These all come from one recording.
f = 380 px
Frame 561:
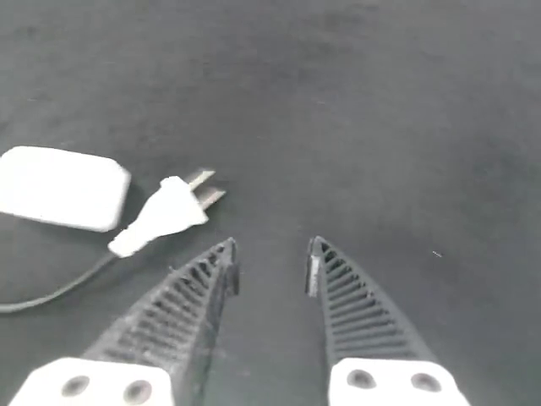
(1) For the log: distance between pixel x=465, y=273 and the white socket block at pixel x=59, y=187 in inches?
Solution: 7 inches.
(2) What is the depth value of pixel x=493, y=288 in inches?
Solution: 7 inches.
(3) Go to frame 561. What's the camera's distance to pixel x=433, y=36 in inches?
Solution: 8 inches.
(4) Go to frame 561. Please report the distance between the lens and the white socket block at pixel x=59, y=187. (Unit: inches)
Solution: 6 inches.
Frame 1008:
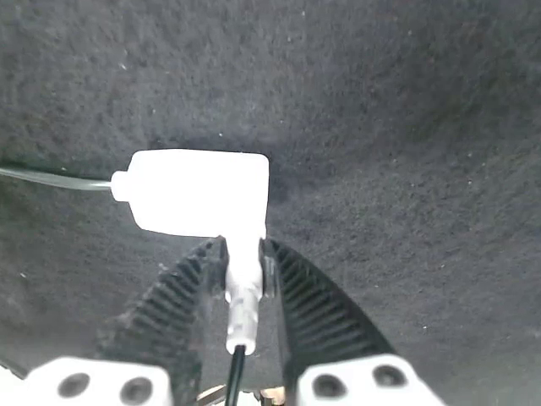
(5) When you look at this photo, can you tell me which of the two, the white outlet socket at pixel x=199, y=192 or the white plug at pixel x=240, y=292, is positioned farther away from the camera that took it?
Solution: The white outlet socket.
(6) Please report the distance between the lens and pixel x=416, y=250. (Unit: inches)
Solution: 7 inches.
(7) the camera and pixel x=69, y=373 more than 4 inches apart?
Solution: No.
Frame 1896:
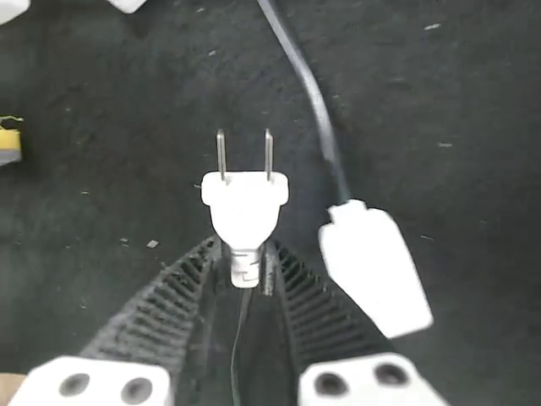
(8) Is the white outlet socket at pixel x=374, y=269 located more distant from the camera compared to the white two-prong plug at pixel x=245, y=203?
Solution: Yes.
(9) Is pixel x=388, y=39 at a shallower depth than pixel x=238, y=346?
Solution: Yes.
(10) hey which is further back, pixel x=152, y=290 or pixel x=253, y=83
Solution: Pixel x=253, y=83.
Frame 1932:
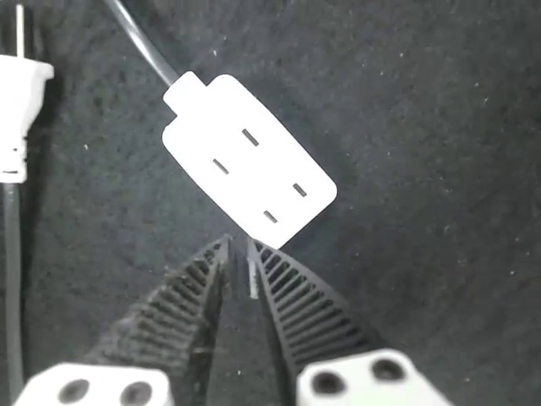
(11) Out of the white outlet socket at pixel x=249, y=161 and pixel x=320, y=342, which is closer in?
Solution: Pixel x=320, y=342.
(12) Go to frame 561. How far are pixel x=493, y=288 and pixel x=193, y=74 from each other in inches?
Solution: 7 inches.
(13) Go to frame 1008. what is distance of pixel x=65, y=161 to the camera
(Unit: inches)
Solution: 6 inches.
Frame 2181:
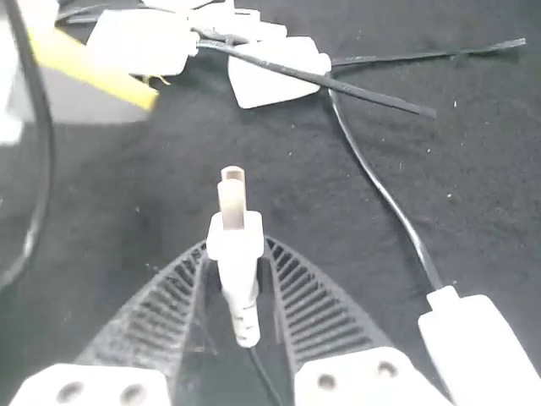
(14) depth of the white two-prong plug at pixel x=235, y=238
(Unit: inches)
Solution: 5 inches.
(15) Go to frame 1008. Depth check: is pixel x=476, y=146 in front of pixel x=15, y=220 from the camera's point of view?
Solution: Yes.
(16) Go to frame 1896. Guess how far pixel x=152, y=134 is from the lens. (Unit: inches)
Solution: 7 inches.
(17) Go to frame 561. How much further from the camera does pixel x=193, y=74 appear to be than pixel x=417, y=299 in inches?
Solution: 1 inch.
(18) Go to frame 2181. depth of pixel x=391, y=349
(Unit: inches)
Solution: 3 inches.
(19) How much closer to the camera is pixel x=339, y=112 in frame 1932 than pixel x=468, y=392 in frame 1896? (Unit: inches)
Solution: 2 inches.
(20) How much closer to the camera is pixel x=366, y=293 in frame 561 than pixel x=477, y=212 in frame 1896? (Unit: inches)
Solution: 2 inches.
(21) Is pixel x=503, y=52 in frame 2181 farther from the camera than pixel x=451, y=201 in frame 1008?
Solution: Yes.
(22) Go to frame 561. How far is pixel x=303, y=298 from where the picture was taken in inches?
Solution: 7 inches.
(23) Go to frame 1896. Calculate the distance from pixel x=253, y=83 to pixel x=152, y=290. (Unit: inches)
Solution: 4 inches.
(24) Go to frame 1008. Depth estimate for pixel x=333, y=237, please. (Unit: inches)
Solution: 7 inches.
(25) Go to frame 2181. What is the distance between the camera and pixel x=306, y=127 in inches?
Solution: 9 inches.
